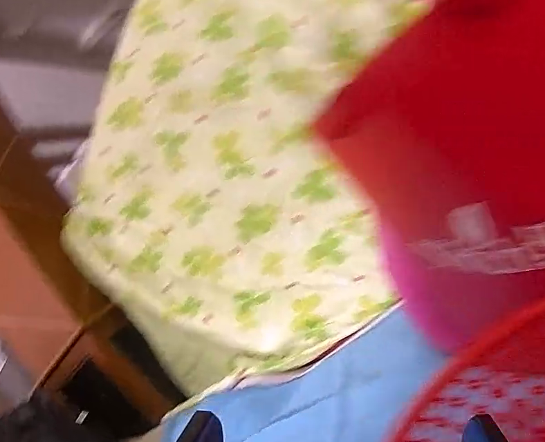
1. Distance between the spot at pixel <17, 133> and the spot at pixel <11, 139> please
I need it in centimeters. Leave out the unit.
6.3
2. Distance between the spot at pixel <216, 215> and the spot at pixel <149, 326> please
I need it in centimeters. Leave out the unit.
43.0
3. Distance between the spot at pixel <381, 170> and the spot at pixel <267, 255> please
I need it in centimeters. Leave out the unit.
87.4
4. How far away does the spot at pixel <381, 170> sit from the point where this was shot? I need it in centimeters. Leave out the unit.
29.5
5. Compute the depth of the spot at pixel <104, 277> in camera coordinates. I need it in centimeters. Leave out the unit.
127.7
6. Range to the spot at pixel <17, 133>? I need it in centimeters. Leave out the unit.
150.6
